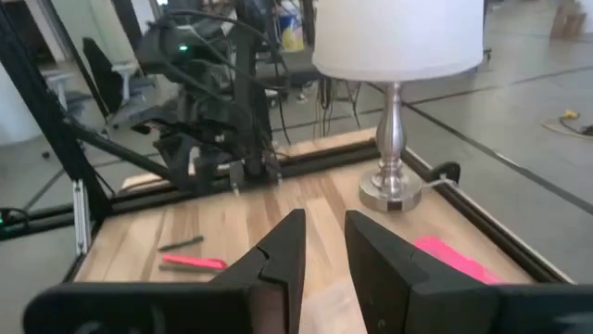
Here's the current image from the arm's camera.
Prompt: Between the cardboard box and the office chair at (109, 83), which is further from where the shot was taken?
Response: The cardboard box.

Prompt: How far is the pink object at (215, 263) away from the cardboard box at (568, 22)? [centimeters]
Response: 637.5 centimetres.

